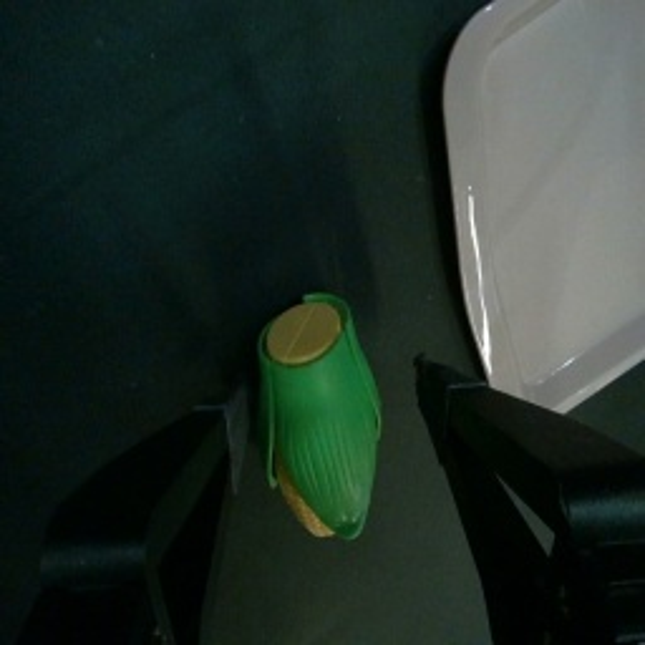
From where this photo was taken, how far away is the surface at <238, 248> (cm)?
Around 14.6 cm.
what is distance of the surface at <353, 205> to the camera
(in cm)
Around 14.9 cm.
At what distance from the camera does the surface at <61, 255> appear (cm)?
Around 13.5 cm.
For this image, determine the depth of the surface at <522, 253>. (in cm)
Around 17.2 cm.
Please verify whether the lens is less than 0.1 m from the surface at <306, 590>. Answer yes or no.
No.
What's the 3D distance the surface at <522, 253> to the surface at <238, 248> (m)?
Around 0.122 m.
